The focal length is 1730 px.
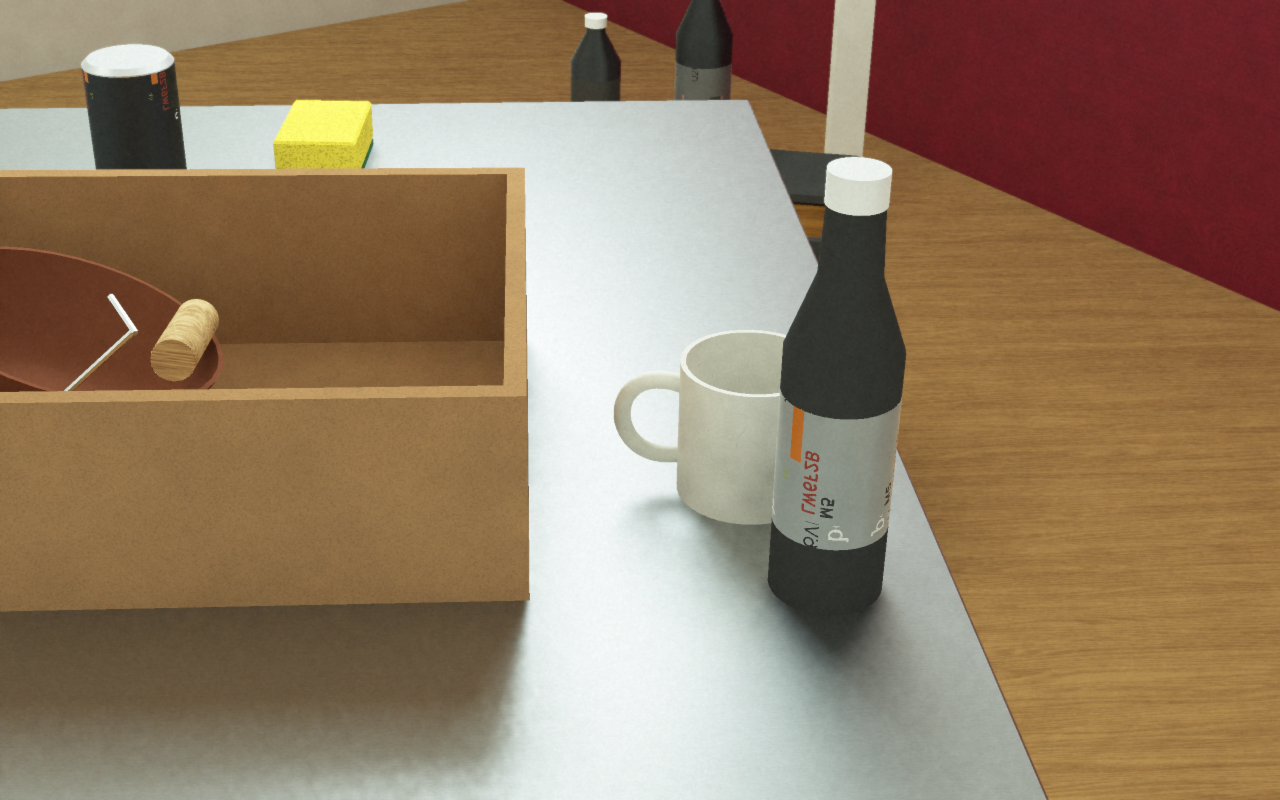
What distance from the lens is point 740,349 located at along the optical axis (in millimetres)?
992

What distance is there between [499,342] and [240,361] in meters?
0.167

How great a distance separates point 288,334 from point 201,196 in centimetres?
10.7

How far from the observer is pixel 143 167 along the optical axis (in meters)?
1.278

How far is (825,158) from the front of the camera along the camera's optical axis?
7.969ft

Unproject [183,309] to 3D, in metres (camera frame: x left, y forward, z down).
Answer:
(0.257, 0.977, -0.051)

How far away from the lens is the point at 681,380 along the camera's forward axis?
3.123 feet

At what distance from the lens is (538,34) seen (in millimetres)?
4858

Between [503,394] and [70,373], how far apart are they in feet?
1.024

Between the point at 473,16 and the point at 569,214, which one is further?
the point at 473,16

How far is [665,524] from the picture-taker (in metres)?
0.957

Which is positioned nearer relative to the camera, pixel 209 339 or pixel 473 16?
pixel 209 339

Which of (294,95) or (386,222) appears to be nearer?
(386,222)

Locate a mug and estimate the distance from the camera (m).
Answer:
(718, 423), 0.933 m

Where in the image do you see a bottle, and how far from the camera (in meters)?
[839, 408], 0.827 meters

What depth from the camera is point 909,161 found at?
4.046 metres

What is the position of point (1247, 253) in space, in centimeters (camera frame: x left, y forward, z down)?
(-119.1, 339.8, -28.7)

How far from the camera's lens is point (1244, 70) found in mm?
3290

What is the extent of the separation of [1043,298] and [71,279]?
2.641 metres
